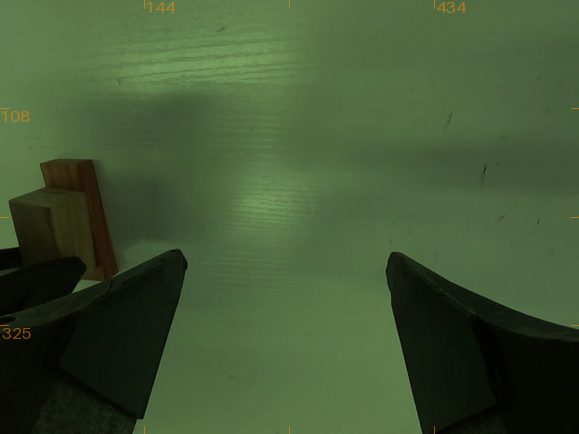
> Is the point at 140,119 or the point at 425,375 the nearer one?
The point at 425,375 is closest.
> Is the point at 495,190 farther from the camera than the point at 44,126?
No.
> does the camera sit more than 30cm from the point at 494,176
No.
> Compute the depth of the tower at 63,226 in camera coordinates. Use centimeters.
About 22.5cm from the camera.
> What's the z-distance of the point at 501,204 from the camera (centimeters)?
I'd estimate 20.3cm.
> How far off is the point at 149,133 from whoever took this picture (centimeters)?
22.6cm.
